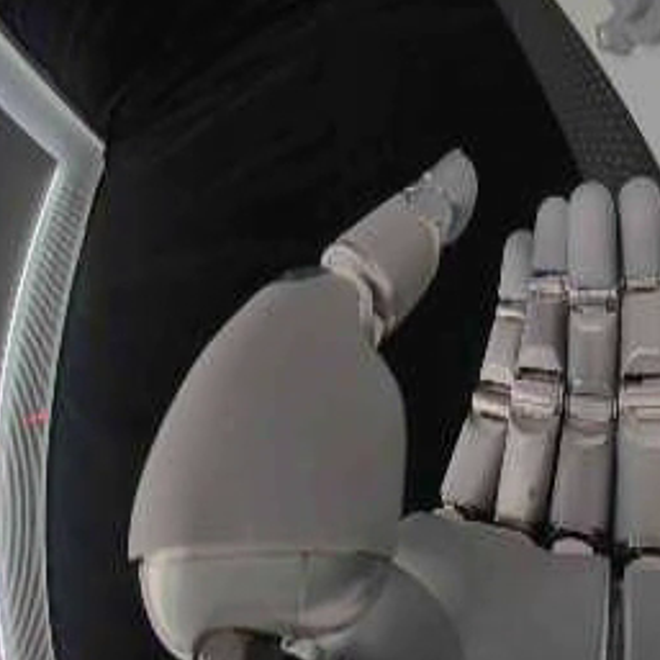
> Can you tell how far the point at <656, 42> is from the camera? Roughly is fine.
The depth is 10 cm.
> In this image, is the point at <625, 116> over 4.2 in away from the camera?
Yep
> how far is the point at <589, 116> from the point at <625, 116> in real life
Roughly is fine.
Just about 7 cm.
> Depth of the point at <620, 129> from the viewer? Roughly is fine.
Around 19 cm.
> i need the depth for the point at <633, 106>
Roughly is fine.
16 cm from the camera.
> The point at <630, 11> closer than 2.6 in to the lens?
Nope
